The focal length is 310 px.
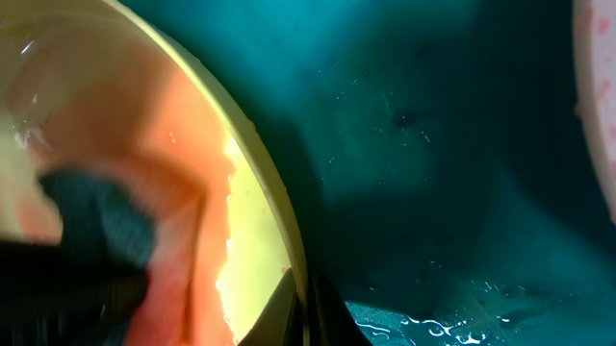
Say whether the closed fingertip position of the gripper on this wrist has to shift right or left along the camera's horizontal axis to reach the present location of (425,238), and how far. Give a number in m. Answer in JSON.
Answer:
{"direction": "right", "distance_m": 0.032}

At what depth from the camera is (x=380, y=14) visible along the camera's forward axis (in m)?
0.072

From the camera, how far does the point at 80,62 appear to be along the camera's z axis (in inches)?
4.37

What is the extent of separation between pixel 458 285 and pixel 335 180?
4.3 centimetres

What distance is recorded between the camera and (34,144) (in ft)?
0.424

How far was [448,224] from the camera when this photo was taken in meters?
0.079

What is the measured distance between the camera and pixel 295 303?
71mm

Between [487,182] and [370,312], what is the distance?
0.051 m

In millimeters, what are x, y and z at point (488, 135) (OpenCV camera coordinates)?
(41, -8, 70)

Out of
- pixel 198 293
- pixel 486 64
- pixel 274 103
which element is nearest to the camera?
pixel 486 64

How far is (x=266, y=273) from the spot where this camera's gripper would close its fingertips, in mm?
14

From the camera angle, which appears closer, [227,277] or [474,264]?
[474,264]

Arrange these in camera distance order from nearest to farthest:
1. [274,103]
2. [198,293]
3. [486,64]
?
[486,64], [274,103], [198,293]

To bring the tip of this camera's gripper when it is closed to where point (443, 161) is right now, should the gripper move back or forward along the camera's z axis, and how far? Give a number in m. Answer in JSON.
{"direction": "back", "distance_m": 0.019}

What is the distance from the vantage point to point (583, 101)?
0.062 m

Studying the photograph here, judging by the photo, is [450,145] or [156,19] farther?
[156,19]

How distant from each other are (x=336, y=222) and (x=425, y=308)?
0.035m

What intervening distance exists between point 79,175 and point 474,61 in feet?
0.456

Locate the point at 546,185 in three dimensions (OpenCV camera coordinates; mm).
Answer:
(53, 3, 68)

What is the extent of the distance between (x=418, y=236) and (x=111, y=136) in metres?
0.110

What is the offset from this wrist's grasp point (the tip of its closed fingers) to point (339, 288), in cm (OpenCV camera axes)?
(1.1, 0.1, 0.2)

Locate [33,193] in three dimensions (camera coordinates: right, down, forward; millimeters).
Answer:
(-120, 10, 136)

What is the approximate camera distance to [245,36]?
3.42 inches

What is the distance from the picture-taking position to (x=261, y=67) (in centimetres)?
8.8

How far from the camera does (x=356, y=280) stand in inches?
3.67

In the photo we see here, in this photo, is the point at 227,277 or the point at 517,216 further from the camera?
the point at 227,277

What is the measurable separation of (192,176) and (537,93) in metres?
0.096
